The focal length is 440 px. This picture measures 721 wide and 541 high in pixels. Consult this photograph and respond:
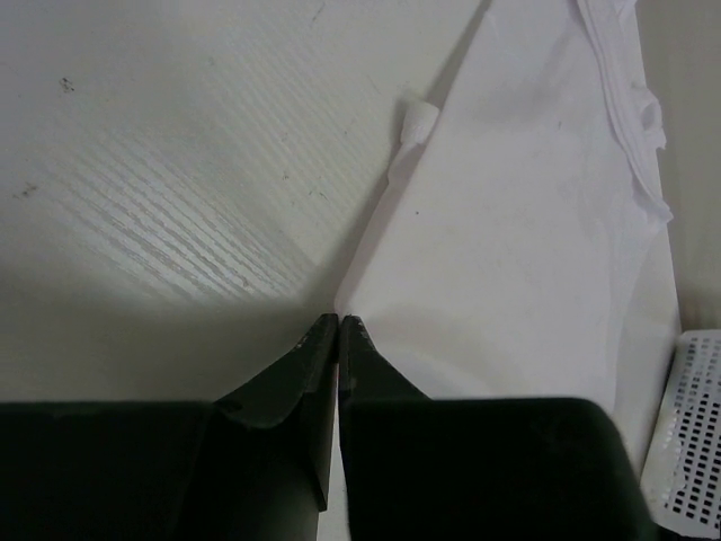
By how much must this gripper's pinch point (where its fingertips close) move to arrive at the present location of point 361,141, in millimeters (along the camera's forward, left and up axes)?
(8, -8, 65)

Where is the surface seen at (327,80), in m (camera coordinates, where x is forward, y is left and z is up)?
(0.144, 0.008, 0.064)

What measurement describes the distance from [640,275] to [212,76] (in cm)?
48.5

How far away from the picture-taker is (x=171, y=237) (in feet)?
0.38

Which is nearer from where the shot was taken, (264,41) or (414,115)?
(264,41)

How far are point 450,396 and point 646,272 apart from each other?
38.2 centimetres

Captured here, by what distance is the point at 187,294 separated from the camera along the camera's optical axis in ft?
0.40

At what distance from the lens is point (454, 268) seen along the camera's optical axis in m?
0.21

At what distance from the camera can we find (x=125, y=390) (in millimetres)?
112

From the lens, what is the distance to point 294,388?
0.278 ft

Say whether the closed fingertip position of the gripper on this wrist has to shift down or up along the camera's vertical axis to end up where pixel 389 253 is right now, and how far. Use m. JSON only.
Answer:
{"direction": "up", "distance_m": 0.026}

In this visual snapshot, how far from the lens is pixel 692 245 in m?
0.55

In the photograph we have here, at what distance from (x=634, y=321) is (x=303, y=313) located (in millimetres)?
454

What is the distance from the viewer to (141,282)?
0.11m

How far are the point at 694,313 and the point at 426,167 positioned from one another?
688 millimetres

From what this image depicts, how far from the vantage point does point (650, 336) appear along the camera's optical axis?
0.53 metres

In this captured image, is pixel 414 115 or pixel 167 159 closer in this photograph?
pixel 167 159

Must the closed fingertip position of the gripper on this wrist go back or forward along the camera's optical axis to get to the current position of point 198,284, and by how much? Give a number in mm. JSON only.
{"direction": "back", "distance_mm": 27}

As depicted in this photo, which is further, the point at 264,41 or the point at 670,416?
the point at 670,416

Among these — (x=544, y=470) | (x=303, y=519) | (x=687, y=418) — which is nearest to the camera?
(x=544, y=470)

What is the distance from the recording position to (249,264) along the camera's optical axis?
0.13 metres

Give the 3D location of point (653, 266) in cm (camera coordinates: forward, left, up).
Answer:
(49.8, -34.6, 1.2)

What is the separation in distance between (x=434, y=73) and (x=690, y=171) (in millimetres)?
432

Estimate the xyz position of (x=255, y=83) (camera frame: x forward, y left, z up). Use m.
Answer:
(0.126, 0.028, 0.056)

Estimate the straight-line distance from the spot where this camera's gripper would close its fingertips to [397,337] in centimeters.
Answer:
4.2

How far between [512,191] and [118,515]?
243 millimetres

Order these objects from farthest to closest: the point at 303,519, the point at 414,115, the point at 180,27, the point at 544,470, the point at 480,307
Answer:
the point at 480,307, the point at 414,115, the point at 180,27, the point at 303,519, the point at 544,470
